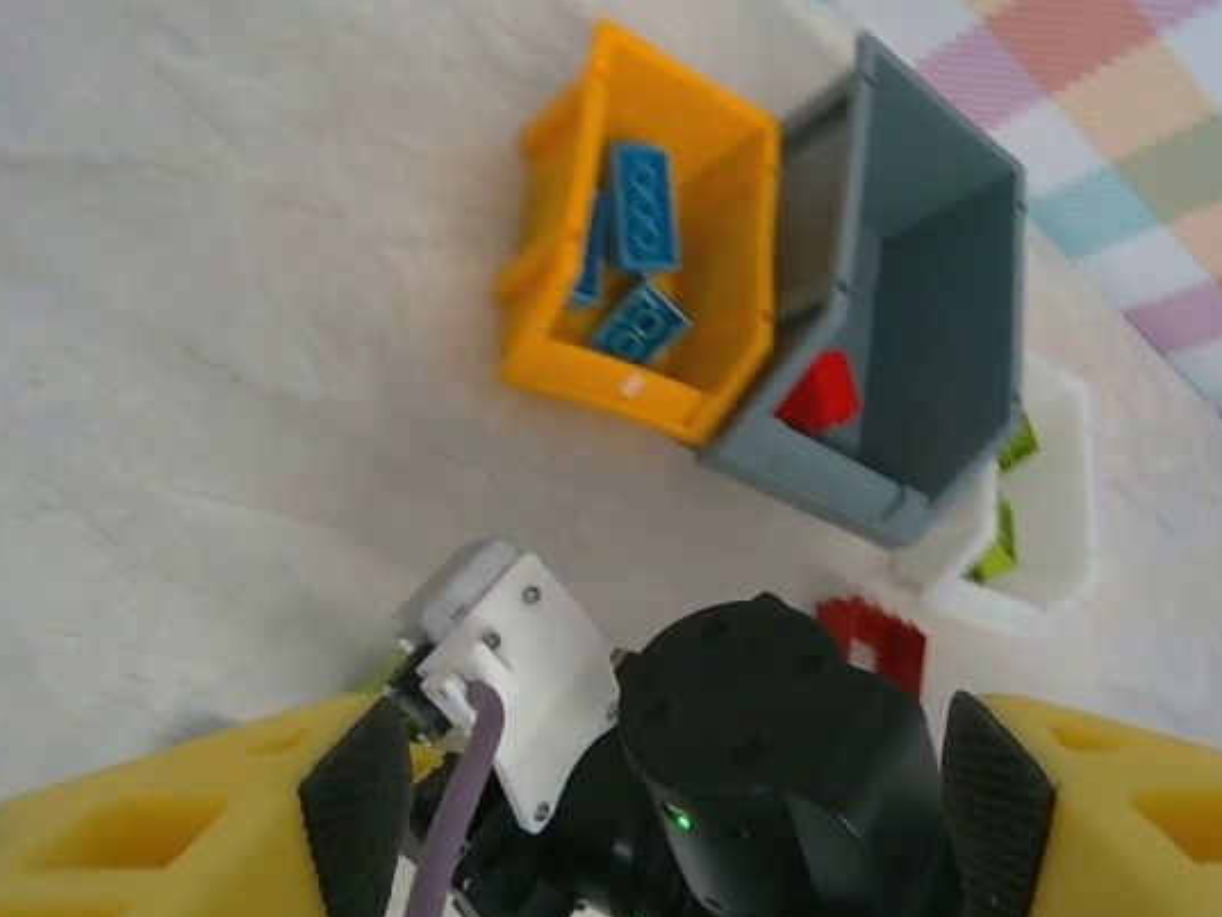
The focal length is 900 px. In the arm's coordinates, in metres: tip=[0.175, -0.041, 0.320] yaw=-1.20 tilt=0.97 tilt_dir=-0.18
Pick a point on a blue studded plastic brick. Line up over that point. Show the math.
Blue studded plastic brick: pixel (640, 331)
Spot straight below the gripper: (163, 719)
Offset right in the image ≈ 0.190 m
Offset up in the image ≈ 0.190 m
Image right, in the arm's axes = (cos(yaw), sin(yaw)) = (cos(-1.20), sin(-1.20)) = (0.362, -0.932)
Image up, in the arm's axes = (-sin(yaw), cos(yaw)) = (0.932, 0.362)
Move = offset right × image right + offset up × image up = 0.190 × (0.362, -0.932) + 0.190 × (0.932, 0.362) = (0.246, -0.108) m
Goal = tip + move = (0.175, -0.041) + (0.246, -0.108) = (0.421, -0.149) m
Distance to move = √(0.246² + (-0.108)²) = 0.269 m
Lined up before the move (within 0.02 m)? 0.269 ≥ 0.02, so no
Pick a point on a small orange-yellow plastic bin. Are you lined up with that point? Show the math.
Small orange-yellow plastic bin: pixel (633, 94)
Spot straight below the gripper: (163, 719)
Offset right in the image ≈ 0.163 m
Offset up in the image ≈ 0.307 m
Image right, in the arm's axes = (cos(yaw), sin(yaw)) = (cos(-1.20), sin(-1.20)) = (0.362, -0.932)
Image up, in the arm's axes = (-sin(yaw), cos(yaw)) = (0.932, 0.362)
Move = offset right × image right + offset up × image up = 0.163 × (0.362, -0.932) + 0.307 × (0.932, 0.362) = (0.345, -0.041) m
Goal = tip + move = (0.175, -0.041) + (0.345, -0.041) = (0.520, -0.082) m
Distance to move = √(0.345² + (-0.041)²) = 0.347 m
Lined up (within 0.02 m)? 0.347 ≥ 0.02, so no
